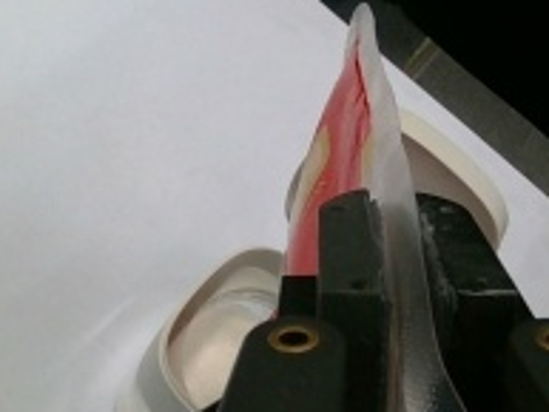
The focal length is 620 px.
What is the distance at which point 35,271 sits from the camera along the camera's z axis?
1.027ft

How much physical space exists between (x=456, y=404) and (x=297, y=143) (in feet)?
1.116

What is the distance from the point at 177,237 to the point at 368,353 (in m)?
0.275

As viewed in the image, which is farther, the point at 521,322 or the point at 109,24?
the point at 109,24

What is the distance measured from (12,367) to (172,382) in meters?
0.118

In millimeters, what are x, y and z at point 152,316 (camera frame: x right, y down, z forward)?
(-62, 58, 323)

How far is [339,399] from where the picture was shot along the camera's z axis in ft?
0.210

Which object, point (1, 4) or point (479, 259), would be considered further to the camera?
point (1, 4)

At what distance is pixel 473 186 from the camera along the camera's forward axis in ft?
0.636

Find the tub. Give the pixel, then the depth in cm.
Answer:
(200, 350), 25.5 cm

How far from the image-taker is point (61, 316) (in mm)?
307

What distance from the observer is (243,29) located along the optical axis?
442mm

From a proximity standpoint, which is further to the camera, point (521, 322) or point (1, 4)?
point (1, 4)

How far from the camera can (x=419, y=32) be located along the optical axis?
130.0cm

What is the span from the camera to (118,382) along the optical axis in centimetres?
30.1

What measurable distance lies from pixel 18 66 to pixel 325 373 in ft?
1.134

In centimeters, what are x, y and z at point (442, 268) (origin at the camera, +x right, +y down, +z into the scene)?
(2.4, 0.9, 8.6)

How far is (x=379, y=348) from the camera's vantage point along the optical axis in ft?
0.268
